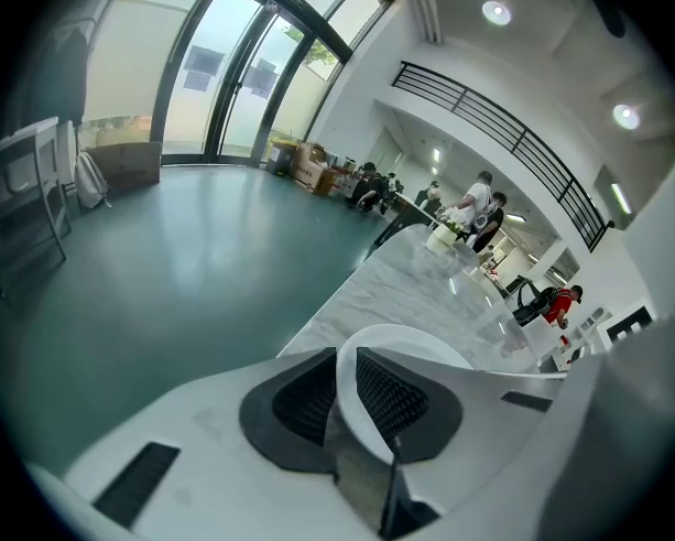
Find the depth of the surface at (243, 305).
It's 0.846 metres away.
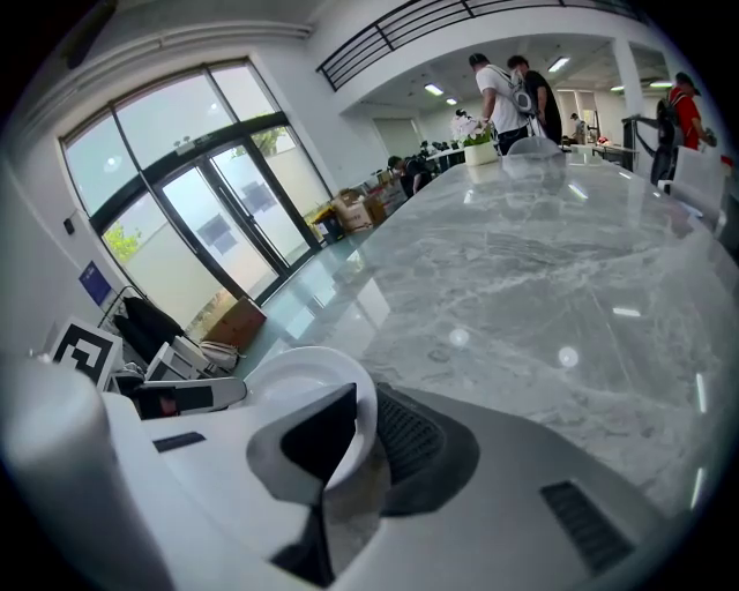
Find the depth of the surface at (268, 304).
It's 2.391 metres away.
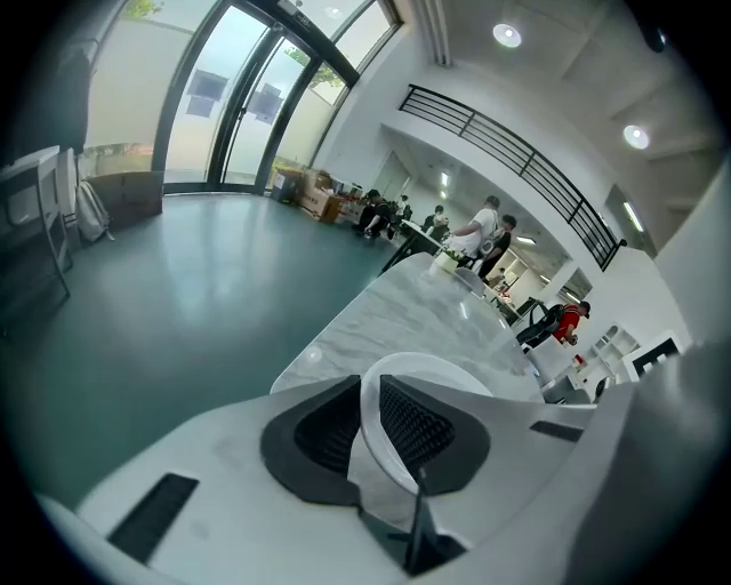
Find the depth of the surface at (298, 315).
It's 1.111 metres away.
